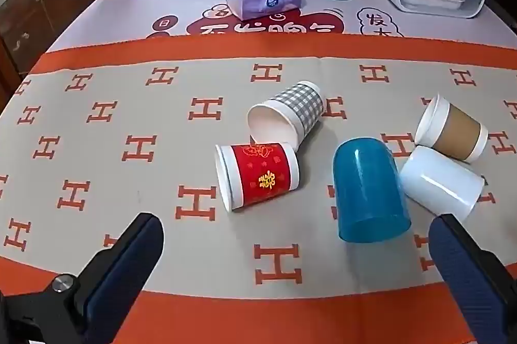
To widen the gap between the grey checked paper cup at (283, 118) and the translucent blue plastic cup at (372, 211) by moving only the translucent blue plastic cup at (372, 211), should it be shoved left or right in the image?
Right.
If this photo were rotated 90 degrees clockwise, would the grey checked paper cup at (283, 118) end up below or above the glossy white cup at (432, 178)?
Above.
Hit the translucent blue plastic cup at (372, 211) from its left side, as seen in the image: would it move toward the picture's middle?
No.
